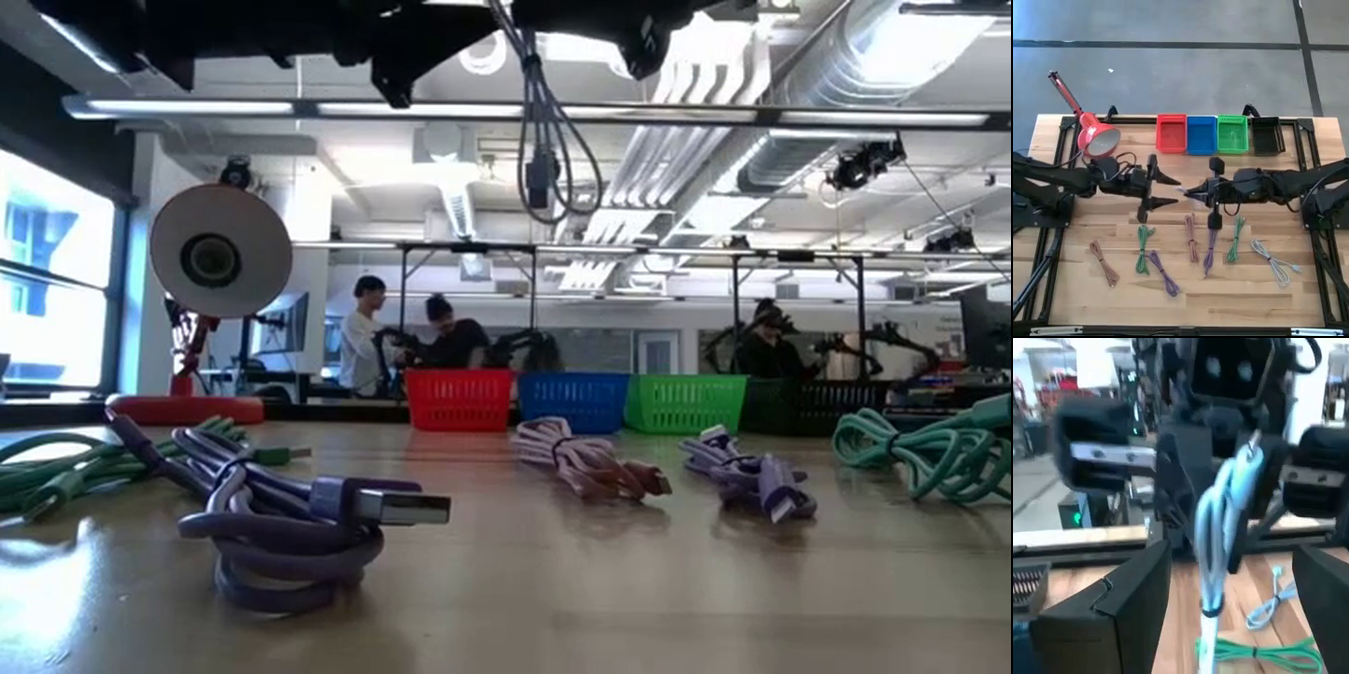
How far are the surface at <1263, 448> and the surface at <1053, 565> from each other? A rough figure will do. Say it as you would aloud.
fifty-eight centimetres

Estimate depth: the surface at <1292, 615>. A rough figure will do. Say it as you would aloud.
forty-five centimetres

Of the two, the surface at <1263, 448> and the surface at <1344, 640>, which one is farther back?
the surface at <1263, 448>

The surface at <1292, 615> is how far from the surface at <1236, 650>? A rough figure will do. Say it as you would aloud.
twelve centimetres

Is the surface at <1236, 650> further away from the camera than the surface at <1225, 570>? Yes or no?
yes

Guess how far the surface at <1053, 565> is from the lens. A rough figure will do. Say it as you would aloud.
sixty-three centimetres

